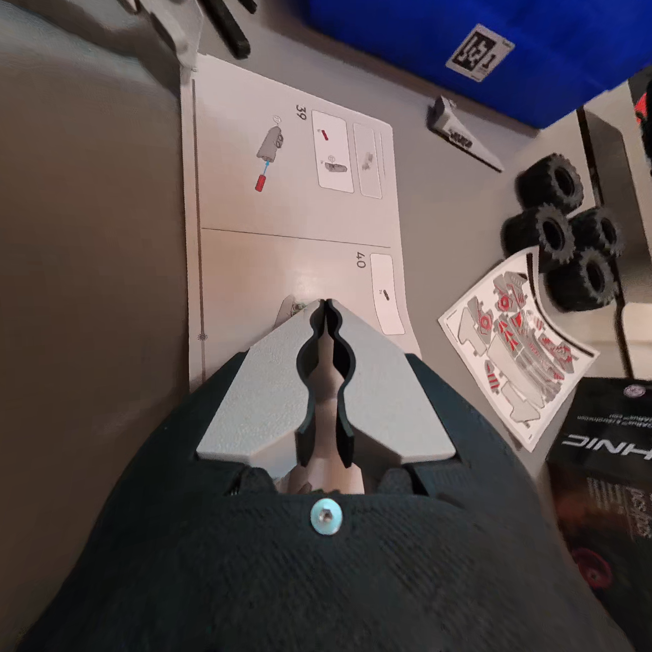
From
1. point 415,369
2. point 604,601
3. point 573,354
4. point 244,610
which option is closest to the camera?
point 244,610

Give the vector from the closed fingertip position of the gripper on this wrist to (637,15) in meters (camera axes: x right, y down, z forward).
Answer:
(0.211, -0.196, 0.033)

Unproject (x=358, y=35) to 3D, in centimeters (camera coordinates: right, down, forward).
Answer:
(2.3, -20.4, 19.3)

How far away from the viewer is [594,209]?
26.0 cm

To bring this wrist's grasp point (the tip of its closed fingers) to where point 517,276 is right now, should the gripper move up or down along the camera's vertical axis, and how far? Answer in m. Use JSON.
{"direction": "up", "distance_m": 0.026}

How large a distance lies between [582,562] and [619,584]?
0.019 m

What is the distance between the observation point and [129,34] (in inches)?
5.50

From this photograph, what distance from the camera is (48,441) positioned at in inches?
4.05

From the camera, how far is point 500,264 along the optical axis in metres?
0.215

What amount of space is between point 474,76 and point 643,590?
37.3 centimetres

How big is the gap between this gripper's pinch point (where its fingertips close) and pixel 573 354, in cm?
22.4

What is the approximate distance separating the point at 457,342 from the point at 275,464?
0.166 m

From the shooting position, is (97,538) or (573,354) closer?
(97,538)

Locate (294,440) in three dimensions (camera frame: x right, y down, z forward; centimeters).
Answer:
(-0.8, 2.9, 7.0)

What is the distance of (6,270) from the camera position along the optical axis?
10.6 centimetres

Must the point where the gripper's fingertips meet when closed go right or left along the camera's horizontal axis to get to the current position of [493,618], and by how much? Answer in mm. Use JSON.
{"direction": "right", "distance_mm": 24}

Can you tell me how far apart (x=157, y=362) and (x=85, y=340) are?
0.091ft

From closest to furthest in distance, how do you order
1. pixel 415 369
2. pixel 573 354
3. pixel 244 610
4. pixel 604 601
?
1. pixel 244 610
2. pixel 415 369
3. pixel 604 601
4. pixel 573 354

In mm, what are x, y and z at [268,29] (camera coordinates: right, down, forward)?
(-37, -189, 175)

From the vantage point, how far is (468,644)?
0.037 metres

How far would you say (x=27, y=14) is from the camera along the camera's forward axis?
0.123 m

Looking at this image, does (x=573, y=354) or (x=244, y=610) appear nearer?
(x=244, y=610)

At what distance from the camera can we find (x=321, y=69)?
18.7 cm

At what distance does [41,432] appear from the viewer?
103mm

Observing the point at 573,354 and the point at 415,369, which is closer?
the point at 415,369

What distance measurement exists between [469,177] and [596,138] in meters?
0.268
